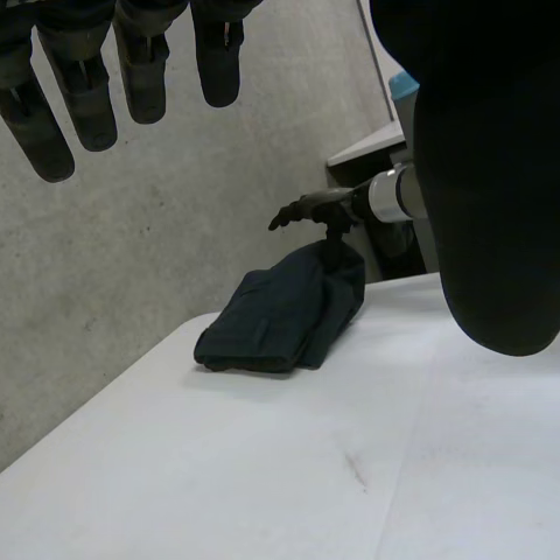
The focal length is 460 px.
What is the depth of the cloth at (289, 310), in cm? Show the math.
Actual size ≈ 21.8 cm
Edges: (246, 369), (341, 242)
Size in pixels = √((341 − 246)² + (369 − 242)²) = 159 px
Depth = focal length × actual size / size in pixels = 460 × 21.8 / 159 = 63.1 cm
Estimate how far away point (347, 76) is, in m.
2.072
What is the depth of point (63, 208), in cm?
78.6
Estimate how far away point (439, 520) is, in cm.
30.1
